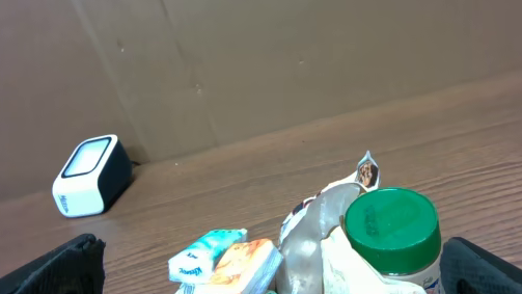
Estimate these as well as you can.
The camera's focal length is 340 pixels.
With respect to the gripper tips, the lateral displacement of the packet located at column 192, row 264 is 8 cm to the left.
In image space, the end effector points at the packet located at column 192, row 264 after moving down.
Counting only the direction the gripper points, the packet located at column 192, row 264 is ahead of the jaw tips by 16 cm.
